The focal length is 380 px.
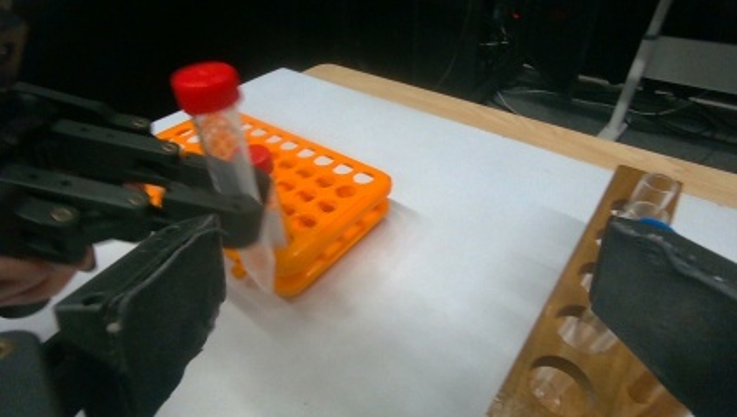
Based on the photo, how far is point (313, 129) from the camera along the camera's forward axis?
0.472 meters

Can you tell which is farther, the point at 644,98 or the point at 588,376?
the point at 644,98

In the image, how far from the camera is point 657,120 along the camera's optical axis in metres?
1.613

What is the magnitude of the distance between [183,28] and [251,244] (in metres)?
1.155

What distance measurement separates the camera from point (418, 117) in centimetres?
47.9

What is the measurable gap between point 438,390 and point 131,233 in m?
0.183

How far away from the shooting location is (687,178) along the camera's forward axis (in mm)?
388

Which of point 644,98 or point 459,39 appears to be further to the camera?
point 644,98

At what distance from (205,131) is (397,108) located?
1.299ft

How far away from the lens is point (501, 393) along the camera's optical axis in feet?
0.453

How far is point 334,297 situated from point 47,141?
18.8cm

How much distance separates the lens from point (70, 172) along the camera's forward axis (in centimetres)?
16.2

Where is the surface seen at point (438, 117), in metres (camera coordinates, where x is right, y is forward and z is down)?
(0.090, 0.476, -0.114)

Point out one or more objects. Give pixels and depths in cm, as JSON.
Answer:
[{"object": "tube", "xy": [228, 164], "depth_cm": 14.4}, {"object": "orange rack", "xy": [339, 204], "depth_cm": 28.2}]

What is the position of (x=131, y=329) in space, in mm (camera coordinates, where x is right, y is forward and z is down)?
(-35, 55, 18)

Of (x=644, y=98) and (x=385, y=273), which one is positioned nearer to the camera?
(x=385, y=273)

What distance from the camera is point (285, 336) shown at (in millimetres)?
256

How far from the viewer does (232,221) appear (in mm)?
151
